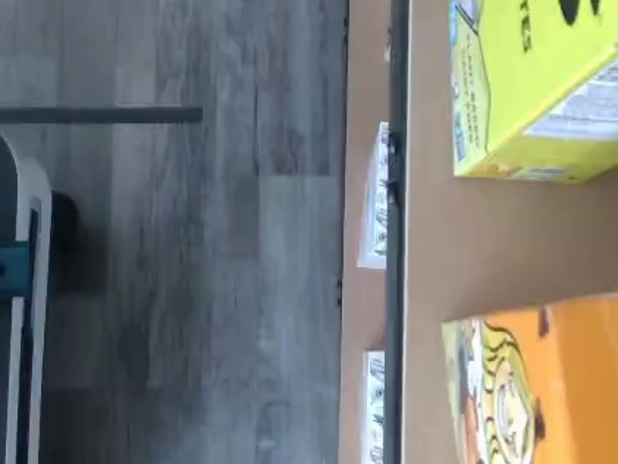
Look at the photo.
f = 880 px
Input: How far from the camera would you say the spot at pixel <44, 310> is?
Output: 0.790 m
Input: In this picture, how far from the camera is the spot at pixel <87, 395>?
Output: 1.030 m
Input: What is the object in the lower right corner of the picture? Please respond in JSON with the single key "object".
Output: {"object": "orange box"}
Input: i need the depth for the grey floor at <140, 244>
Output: 1.055 m
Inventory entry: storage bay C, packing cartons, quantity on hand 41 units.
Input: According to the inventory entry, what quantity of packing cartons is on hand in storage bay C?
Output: The quantity on hand is 41 units.
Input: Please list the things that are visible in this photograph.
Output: Two boxes, shelves, white labels, grey floor
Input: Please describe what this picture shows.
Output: The picture shows a sideways view of brown shelving holding colourful printed boxes, next to a grey wood-look floor with part of a pale and dark object at the left edge.
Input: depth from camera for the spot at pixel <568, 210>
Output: 0.324 m
